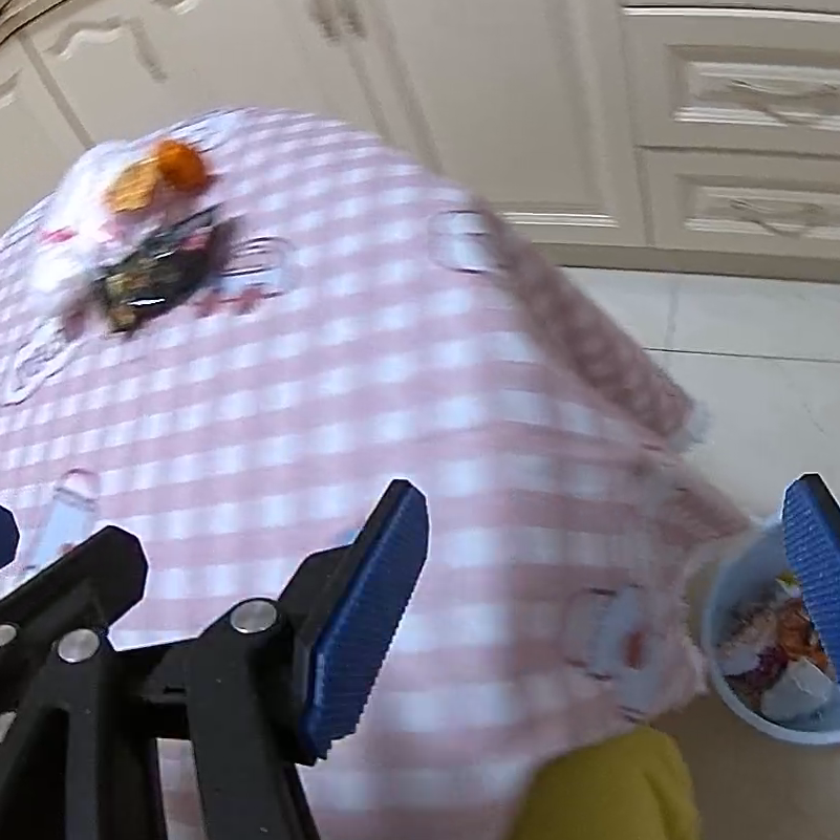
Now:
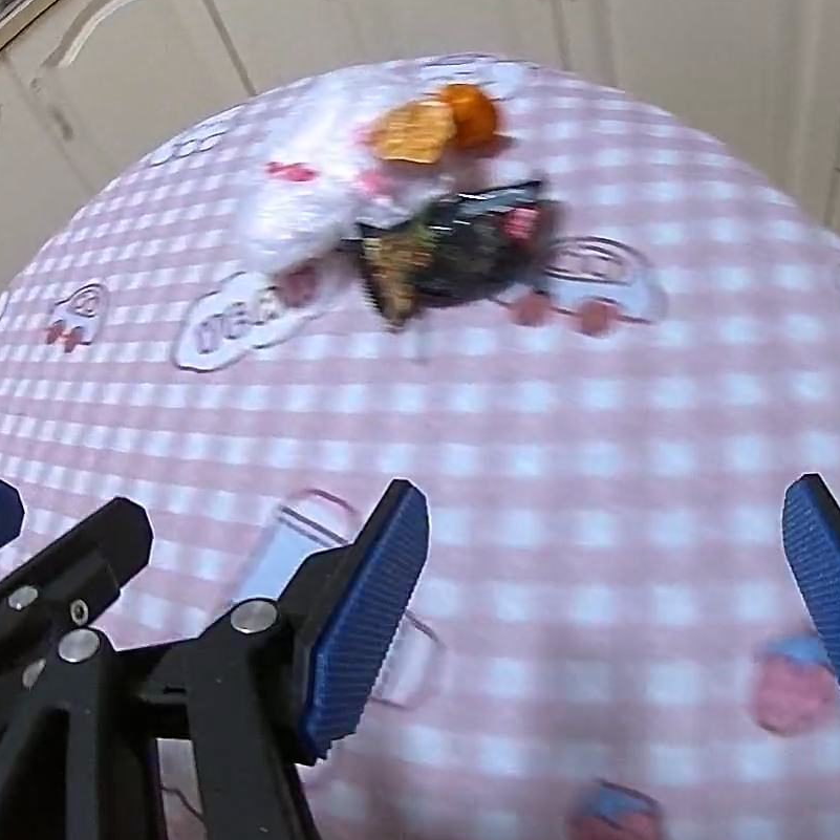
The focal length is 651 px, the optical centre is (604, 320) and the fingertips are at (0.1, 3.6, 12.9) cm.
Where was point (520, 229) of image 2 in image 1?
[196, 243]
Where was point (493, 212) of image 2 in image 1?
[186, 235]
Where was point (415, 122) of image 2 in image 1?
[138, 177]
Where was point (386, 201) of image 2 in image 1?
[118, 244]
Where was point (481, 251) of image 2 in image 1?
[173, 267]
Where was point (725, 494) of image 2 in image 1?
[318, 417]
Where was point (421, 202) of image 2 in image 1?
[141, 239]
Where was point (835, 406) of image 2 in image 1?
[412, 329]
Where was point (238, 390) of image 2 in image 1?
[36, 410]
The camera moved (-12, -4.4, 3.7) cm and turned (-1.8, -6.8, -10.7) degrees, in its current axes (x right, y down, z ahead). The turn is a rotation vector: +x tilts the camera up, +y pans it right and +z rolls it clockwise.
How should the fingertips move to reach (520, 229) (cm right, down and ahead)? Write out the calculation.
In image 1: (196, 243)
Lens distortion: too large to triangulate
Depth by eye ~ 24.9 cm
Right of the camera = (x - centre x) * depth / focal length = (520 - 604) * 24.9 / 651 = -3.2 cm
Down from the camera = (y - centre y) * depth / focal length = (229 - 320) * 24.9 / 651 = -3.5 cm
From the fingertips = (right, down, depth) - fingertips = (-3.2, -3.5, 24.9) - (0.1, 3.6, 12.9) = (-3.3, -7.1, 12.0) cm
Between the fingers? no
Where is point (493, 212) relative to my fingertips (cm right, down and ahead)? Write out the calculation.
In image 1: (186, 235)
Lens distortion: too large to triangulate
Depth by eye ~ 25.8 cm
Right of the camera ~ -4.5 cm
Down from the camera ~ -4.4 cm
From the fingertips = (right, down, depth) - fingertips = (-4.5, -4.4, 25.8) - (0.1, 3.6, 12.9) = (-4.6, -8.0, 12.9) cm
Between the fingers? no
